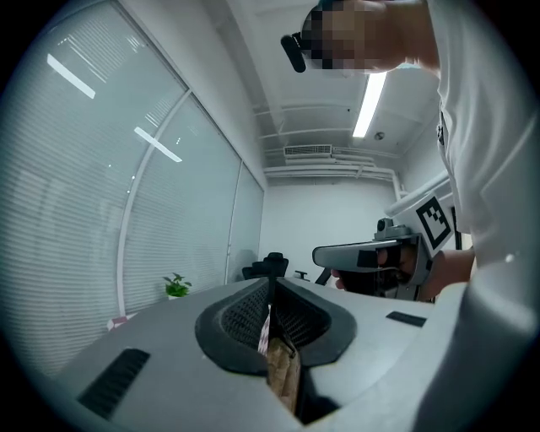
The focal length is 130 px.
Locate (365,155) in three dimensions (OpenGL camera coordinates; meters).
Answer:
(2.054, 1.286, -2.209)

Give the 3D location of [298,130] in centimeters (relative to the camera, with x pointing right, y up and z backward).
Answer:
(56.3, 172.3, -226.1)

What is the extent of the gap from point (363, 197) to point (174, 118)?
10.851ft

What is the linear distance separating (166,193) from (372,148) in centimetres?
352.4

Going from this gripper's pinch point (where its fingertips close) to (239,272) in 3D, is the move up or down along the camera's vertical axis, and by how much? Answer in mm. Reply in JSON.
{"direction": "down", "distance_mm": 758}

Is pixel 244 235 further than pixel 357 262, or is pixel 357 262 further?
pixel 244 235

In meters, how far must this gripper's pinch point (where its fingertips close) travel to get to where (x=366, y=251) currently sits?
0.10

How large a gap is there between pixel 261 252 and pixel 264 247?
0.13m

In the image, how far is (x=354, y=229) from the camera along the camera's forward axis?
2318 millimetres

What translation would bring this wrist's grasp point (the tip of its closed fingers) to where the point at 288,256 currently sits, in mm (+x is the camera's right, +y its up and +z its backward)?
(363, -788, -2345)

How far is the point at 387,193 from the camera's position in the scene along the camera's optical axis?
7.663 ft

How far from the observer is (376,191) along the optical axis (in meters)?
2.41

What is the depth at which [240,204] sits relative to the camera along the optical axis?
5.664 feet

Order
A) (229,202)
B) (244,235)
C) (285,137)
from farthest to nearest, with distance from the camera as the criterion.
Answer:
(285,137) > (244,235) > (229,202)

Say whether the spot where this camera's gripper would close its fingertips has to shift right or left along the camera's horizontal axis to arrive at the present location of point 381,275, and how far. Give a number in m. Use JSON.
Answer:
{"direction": "right", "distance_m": 0.140}

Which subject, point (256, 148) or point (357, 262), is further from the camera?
point (256, 148)

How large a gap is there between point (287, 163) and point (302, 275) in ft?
7.34

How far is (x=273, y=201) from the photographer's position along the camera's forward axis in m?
2.81

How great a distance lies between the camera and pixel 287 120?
2.06m

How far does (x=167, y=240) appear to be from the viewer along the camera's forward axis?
2.365ft

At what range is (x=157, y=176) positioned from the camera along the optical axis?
2.063ft

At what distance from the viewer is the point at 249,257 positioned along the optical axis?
2.04m

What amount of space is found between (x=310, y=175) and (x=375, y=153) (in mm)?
1535

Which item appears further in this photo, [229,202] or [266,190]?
[266,190]

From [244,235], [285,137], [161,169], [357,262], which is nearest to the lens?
[357,262]

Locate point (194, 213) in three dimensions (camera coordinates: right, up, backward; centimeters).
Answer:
(-63.6, 1.7, -96.9)

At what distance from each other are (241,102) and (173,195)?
5.786 ft
